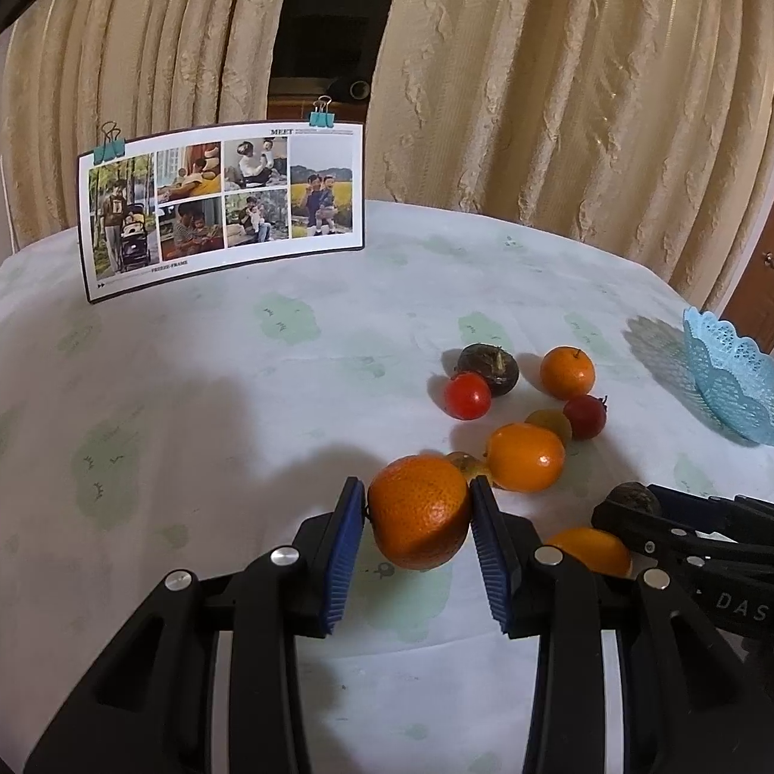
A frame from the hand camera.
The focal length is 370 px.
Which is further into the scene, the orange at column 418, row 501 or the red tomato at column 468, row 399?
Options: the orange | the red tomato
the red tomato

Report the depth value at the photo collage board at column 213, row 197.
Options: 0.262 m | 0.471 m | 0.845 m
0.262 m

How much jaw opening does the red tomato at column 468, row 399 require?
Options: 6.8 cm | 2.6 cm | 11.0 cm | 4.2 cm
2.6 cm

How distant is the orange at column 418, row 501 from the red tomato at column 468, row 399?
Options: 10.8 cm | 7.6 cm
10.8 cm

